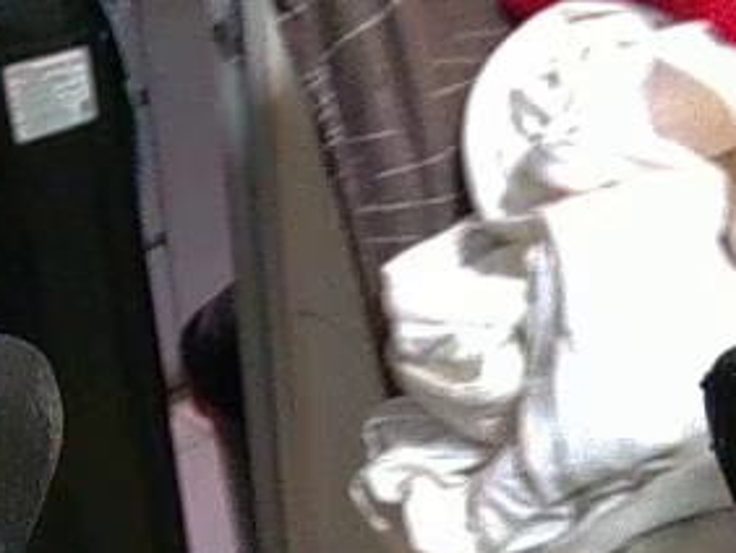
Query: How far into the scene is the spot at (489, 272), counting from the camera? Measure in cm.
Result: ~40.4 centimetres
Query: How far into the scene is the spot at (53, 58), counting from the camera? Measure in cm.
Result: ~59.3 centimetres
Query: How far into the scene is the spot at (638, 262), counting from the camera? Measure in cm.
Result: ~37.7 centimetres
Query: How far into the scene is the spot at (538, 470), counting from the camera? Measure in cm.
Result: ~37.5 centimetres
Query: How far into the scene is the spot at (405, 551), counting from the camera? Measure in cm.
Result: ~44.6 centimetres
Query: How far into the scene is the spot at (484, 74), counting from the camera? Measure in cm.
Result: ~42.8 centimetres
